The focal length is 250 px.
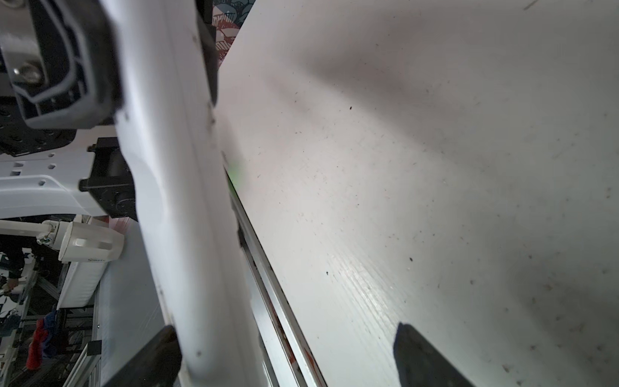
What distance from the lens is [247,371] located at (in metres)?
0.065

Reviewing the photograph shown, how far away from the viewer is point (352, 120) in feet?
0.824

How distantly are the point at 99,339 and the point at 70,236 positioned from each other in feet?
0.770

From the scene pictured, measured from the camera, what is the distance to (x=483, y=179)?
0.174 metres

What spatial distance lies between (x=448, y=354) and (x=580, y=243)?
8.9cm

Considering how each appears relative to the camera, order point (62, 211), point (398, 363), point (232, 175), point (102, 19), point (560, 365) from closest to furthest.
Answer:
point (102, 19) → point (398, 363) → point (560, 365) → point (62, 211) → point (232, 175)

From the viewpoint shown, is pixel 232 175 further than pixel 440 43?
Yes

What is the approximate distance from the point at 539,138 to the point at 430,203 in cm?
6.8

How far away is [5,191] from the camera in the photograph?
0.663 feet

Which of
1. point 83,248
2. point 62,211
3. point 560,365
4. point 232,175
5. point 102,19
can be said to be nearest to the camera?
point 102,19

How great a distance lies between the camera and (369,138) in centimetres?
23.4

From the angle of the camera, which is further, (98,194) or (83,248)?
(83,248)

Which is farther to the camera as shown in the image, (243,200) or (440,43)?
(243,200)

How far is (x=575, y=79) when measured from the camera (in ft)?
0.518

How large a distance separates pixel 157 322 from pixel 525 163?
1.609 ft

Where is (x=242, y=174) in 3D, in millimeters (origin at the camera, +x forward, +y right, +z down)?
(350, -96, -26)

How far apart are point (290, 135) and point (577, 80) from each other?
0.756ft

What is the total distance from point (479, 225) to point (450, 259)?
2.6cm

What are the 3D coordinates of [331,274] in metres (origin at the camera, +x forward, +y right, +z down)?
(0.224, 0.018, 0.067)

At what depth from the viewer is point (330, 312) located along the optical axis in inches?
8.52

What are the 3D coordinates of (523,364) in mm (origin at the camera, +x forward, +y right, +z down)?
(142, 111, 84)

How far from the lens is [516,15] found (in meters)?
0.186

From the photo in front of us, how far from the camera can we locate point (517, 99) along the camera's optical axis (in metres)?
0.173
